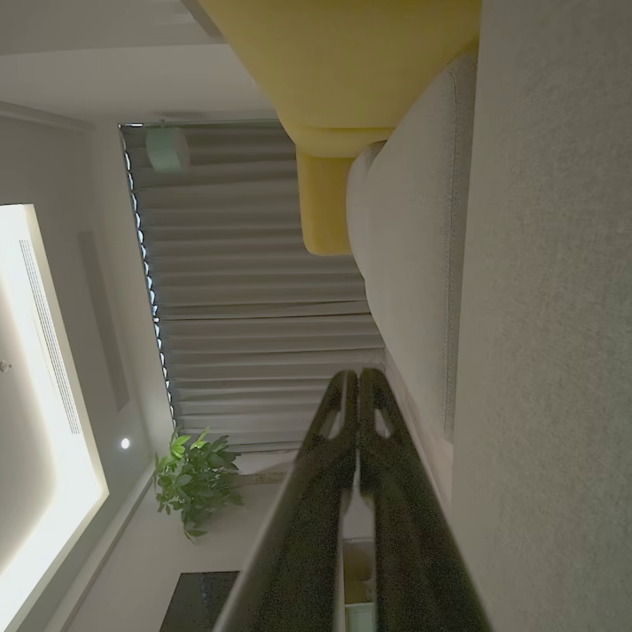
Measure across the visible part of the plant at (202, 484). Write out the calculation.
Real size ≈ 58.1 cm
Edge pixels: (158, 491), (234, 479)
Size in pixels = √((234 − 158)² + (491 − 479)²) = 77 px
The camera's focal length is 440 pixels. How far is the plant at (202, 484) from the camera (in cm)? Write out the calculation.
Distance from the camera = focal length × real size / size in pixels = 440 × 58.1 / 77 = 332.0 cm
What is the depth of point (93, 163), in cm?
331.4
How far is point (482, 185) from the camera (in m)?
0.320
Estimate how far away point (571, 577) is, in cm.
20.2
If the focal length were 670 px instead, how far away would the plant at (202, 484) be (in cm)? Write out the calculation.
Distance from the camera = focal length × real size / size in pixels = 670 × 58.1 / 77 = 505.5 cm
